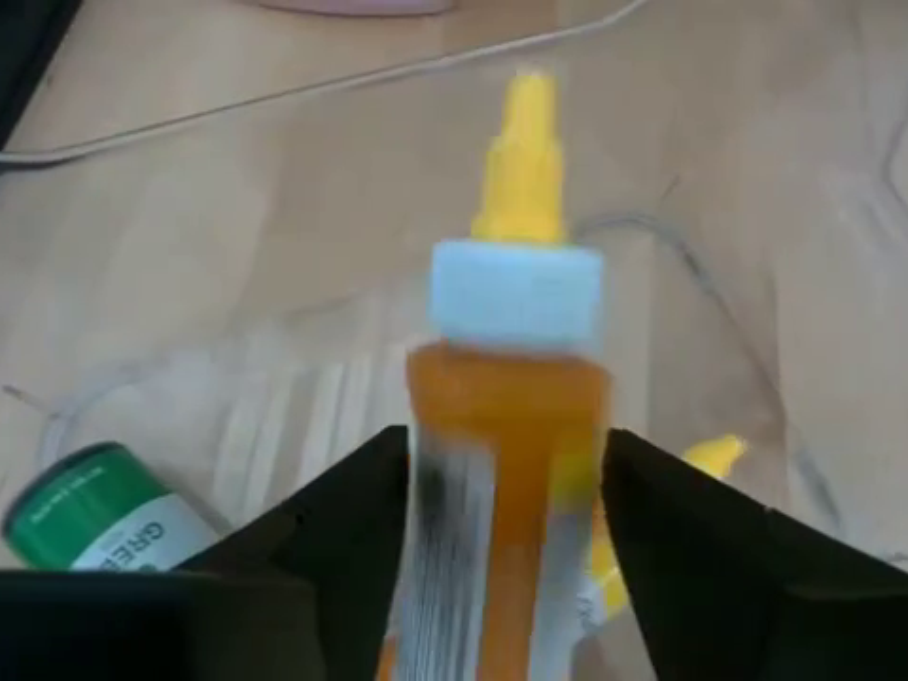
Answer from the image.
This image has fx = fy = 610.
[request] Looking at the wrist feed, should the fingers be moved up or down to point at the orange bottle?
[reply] up
